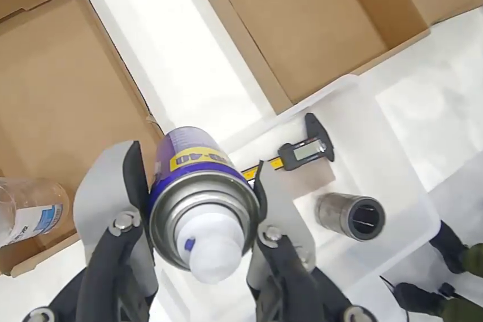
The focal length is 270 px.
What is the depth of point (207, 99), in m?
0.366
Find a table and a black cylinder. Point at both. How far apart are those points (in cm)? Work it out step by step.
Table: pixel (205, 37), depth ≈ 36.9 cm
Black cylinder: pixel (350, 217), depth ≈ 30.0 cm
Offset in the image plane ≈ 28.7 cm
Depth offset = 36.9 − 30.0 = 6.9 cm
Straight-line distance = √(offset in the image plane² + depth offset²) = √(28.7² + 6.9²) = 29.5 cm
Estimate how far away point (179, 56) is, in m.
0.365
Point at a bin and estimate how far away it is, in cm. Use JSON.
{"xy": [412, 191], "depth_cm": 29.4}
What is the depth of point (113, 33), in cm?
35.9
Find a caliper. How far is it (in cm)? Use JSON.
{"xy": [305, 148], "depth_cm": 35.5}
